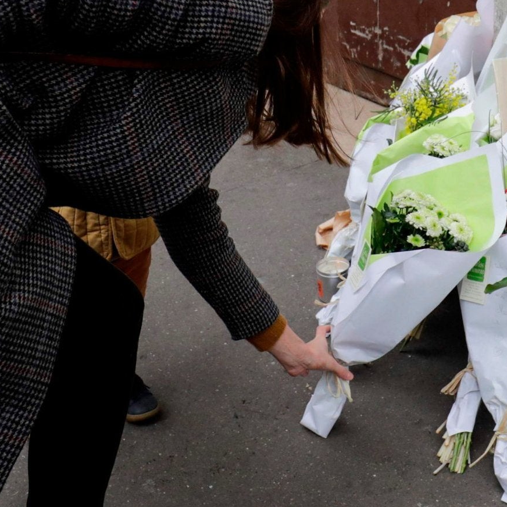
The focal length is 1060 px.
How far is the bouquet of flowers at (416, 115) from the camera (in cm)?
286.1
